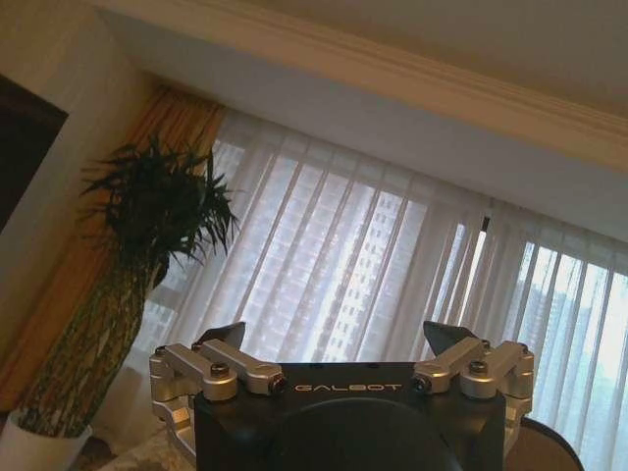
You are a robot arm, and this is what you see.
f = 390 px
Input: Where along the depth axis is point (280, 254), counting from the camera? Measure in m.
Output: approx. 2.58 m
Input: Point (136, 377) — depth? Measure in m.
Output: approx. 2.42 m
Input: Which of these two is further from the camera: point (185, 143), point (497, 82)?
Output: point (185, 143)
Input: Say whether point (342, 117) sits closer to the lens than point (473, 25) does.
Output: nope
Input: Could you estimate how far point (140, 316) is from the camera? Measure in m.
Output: approx. 1.80 m
